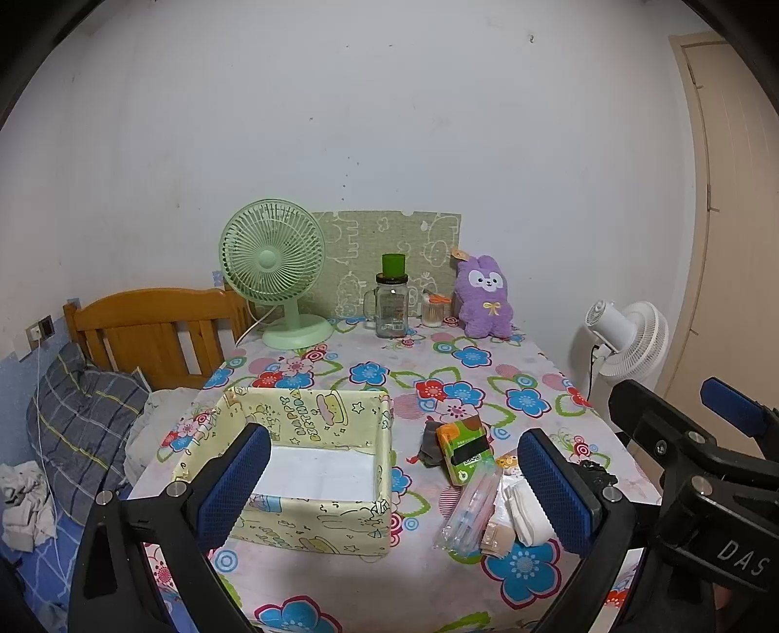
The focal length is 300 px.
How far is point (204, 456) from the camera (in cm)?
24.5
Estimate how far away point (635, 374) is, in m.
0.630
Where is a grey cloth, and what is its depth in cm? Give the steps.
Pixel: (430, 442)
Opposite edges: (431, 419), (431, 467)
Size in pixels = 467 − 419 = 48 px
Real size ≈ 6.0 cm
Depth = focal length × real size / size in pixels = 300 × 6.0 / 48 = 37.5 cm
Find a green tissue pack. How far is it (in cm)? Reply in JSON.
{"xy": [462, 450], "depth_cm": 31.4}
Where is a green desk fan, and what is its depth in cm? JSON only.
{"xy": [276, 273], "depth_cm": 52.7}
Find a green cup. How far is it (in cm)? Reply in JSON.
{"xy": [394, 265], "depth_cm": 63.6}
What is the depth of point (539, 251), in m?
0.766
